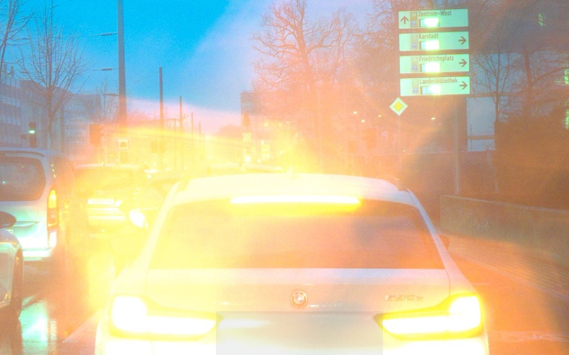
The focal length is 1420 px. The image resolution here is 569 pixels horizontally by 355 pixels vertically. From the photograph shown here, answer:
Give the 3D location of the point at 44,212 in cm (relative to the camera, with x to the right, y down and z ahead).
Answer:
(-314, 45, 1855)

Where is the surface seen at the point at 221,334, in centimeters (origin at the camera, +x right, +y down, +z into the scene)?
(-26, 65, 589)

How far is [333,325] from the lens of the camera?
19.4 ft

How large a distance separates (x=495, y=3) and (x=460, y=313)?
100.0 feet

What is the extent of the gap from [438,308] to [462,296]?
4.7 inches

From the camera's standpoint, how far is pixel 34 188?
60.8ft

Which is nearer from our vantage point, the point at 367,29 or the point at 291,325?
the point at 291,325

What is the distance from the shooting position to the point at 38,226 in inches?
729

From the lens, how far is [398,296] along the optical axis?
19.4ft

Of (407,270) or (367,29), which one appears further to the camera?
(367,29)

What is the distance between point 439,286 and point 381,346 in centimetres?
35

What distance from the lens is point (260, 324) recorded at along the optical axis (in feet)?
19.4

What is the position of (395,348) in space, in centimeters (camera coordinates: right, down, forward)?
(46, 71, 591)

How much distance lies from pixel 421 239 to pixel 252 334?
81 centimetres

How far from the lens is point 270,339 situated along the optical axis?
19.4 feet

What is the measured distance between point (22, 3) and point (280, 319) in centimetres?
2934

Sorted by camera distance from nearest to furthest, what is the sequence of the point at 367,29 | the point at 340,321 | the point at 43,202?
the point at 340,321 → the point at 43,202 → the point at 367,29

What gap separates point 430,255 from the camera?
235 inches

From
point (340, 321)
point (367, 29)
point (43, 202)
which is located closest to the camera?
point (340, 321)

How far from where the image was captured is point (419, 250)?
19.7 feet

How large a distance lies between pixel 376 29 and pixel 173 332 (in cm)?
3821

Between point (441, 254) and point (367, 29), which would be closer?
point (441, 254)

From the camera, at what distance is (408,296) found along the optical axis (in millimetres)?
5916
